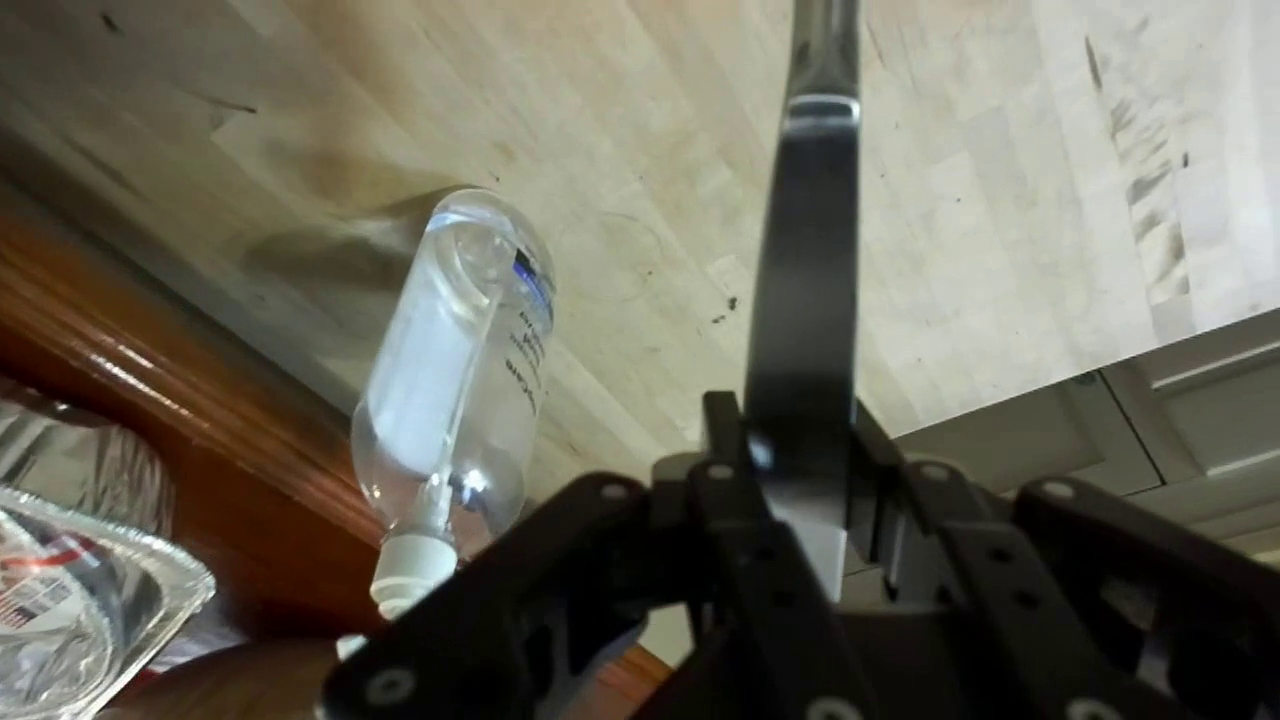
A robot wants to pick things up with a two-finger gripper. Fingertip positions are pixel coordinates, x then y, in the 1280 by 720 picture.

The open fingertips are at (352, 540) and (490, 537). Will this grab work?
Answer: Yes

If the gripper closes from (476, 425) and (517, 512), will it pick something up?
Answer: No

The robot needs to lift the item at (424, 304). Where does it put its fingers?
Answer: [[358, 521], [484, 546]]

